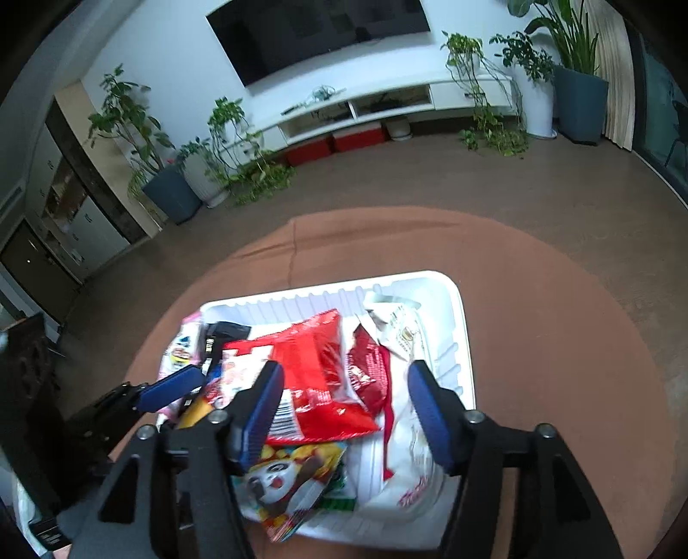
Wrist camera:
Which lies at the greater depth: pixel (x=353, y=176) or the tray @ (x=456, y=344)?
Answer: pixel (x=353, y=176)
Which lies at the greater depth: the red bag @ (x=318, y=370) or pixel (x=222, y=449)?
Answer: red bag @ (x=318, y=370)
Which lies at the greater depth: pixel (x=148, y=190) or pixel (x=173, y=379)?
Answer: pixel (x=148, y=190)
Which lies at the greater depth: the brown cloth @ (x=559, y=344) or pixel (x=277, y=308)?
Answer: pixel (x=277, y=308)
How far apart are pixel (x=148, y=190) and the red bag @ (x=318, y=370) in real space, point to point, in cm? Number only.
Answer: 227.2
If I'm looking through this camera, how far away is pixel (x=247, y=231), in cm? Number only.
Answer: 133.7
